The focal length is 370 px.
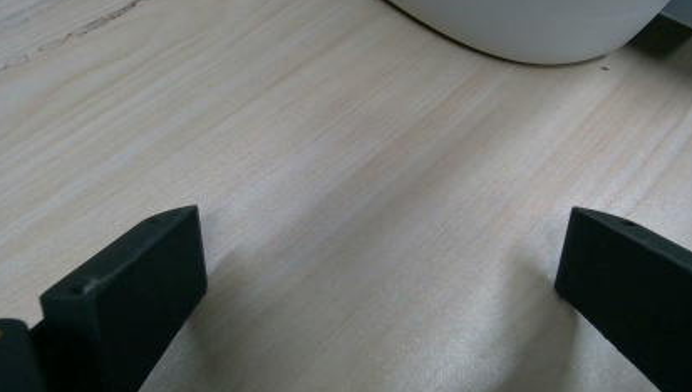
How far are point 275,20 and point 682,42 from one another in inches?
6.31

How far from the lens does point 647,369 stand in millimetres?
67

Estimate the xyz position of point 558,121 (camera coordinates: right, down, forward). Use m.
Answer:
(0.074, -0.026, 0.124)

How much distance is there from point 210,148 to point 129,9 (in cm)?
8.3

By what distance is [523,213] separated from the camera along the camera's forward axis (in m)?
0.110

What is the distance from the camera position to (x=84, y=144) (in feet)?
0.399

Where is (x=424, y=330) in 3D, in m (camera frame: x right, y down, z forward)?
(0.021, 0.035, 0.095)

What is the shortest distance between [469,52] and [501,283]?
0.088m

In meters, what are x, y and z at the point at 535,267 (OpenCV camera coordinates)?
(0.054, 0.020, 0.102)

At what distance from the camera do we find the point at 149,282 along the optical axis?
6.4 centimetres

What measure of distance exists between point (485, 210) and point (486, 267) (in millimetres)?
18

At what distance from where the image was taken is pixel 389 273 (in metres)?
0.102

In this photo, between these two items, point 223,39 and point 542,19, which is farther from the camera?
point 223,39

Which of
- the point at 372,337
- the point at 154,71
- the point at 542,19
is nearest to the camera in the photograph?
the point at 372,337

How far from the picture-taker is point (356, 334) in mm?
95

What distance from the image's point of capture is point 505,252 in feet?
0.342

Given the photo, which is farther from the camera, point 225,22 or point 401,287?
point 225,22

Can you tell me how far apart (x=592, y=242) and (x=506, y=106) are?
0.065 metres

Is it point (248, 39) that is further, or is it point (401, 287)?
point (248, 39)

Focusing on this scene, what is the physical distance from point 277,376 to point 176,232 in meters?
0.045

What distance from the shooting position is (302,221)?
10.9 centimetres

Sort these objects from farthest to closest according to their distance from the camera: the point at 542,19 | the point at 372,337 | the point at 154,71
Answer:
the point at 154,71 → the point at 542,19 → the point at 372,337

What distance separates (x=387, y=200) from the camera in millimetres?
112
